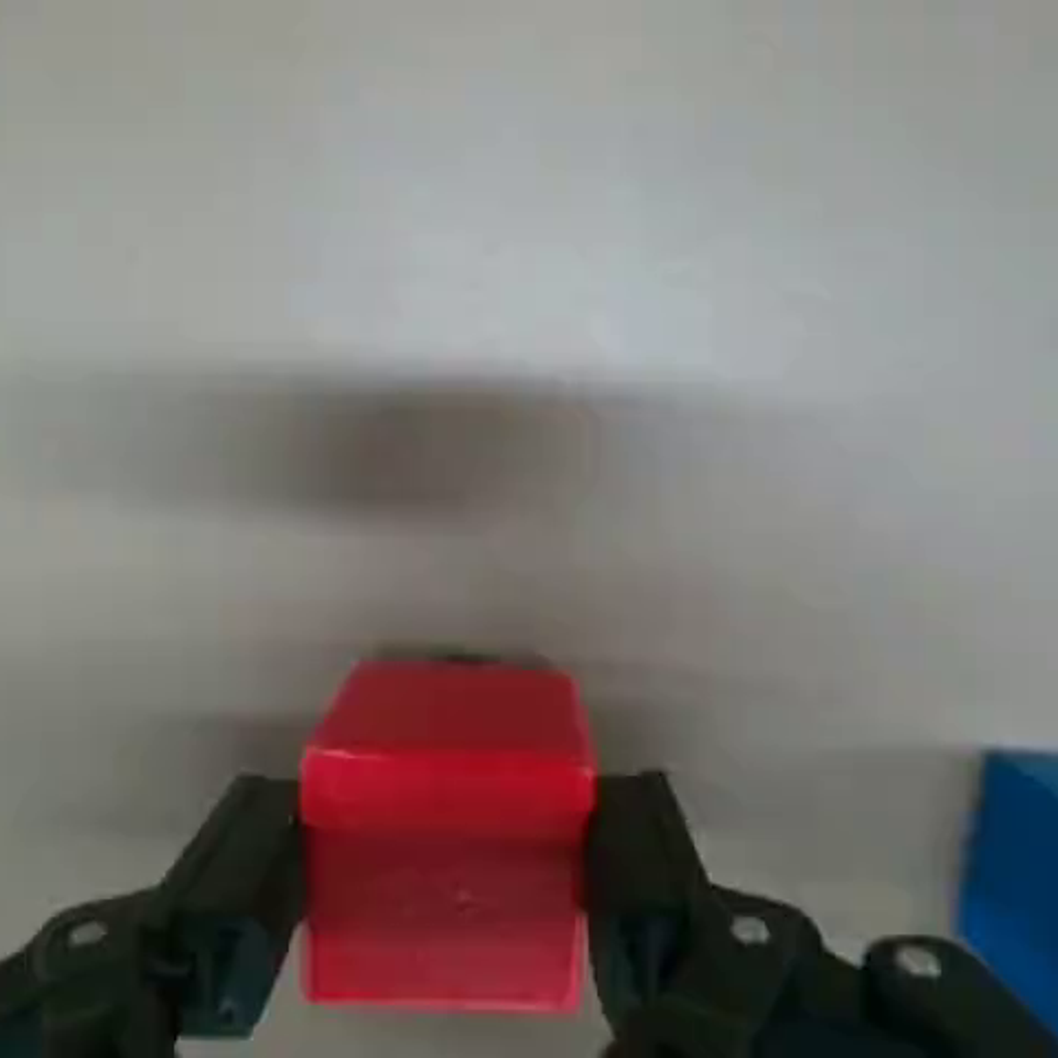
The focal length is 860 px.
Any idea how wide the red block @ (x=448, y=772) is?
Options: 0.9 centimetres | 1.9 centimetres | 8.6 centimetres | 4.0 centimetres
4.0 centimetres
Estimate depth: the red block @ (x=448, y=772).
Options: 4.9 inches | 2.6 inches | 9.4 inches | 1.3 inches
4.9 inches
